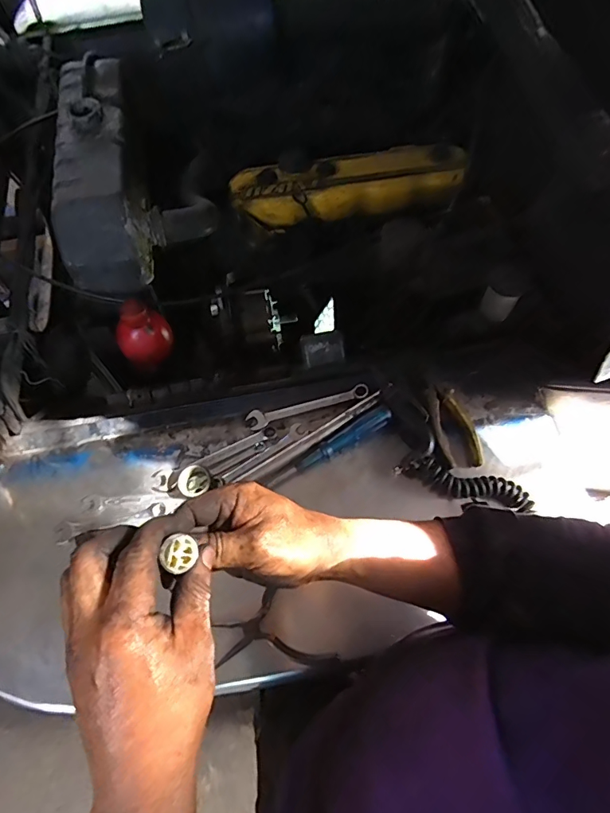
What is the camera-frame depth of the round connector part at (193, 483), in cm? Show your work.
Edges: (176, 481), (211, 481)
Actual size across the line of sight ≈ 4.5 cm
Size in the image = 211 - 176 = 35 px
Focal length ≈ 450 px
Distance from the camera = focal length * actual size / size in the image = 450 * 4.5 / 35 = 57.9 cm
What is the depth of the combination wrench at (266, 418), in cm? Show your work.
Edges: (246, 423), (369, 392)
Actual size across the line of sight ≈ 17.3 cm
Size in the image = sqrt((369 - 246)^2 + (423 - 392)^2) = 127 px
Distance from the camera = focal length * actual size / size in the image = 450 * 17.3 / 127 = 61.3 cm
